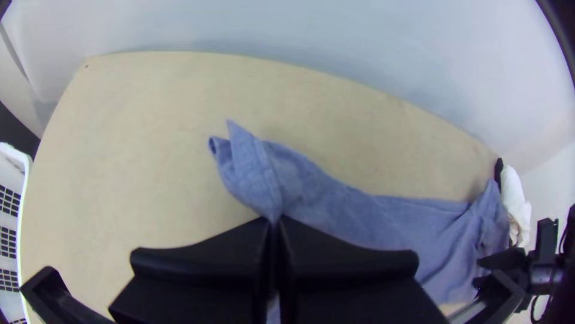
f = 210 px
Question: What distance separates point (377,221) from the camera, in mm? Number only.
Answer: 213

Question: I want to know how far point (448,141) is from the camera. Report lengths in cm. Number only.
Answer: 30.6

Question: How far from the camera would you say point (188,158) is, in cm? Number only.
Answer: 21.0

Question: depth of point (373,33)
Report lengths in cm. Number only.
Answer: 23.8

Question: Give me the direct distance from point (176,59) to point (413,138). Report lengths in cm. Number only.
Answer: 39.6

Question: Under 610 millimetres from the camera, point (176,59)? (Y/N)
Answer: Y

